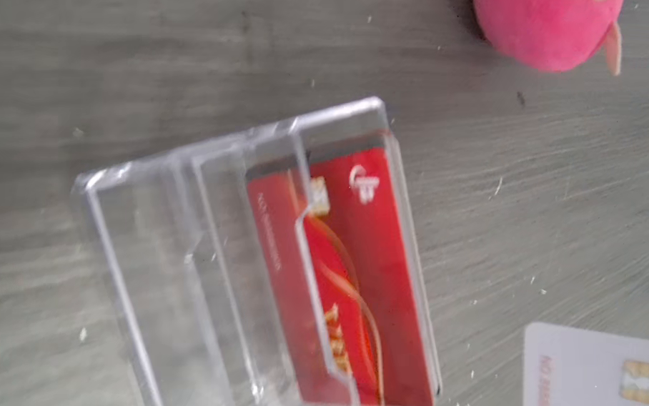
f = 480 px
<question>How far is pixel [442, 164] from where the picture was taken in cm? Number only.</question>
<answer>29</answer>
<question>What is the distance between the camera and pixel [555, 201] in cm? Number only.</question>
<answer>37</answer>
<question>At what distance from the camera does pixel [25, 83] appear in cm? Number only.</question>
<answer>15</answer>
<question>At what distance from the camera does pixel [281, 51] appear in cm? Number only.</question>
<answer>21</answer>
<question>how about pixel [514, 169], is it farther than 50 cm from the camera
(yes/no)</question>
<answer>no</answer>
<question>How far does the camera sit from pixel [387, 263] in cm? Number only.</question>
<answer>16</answer>
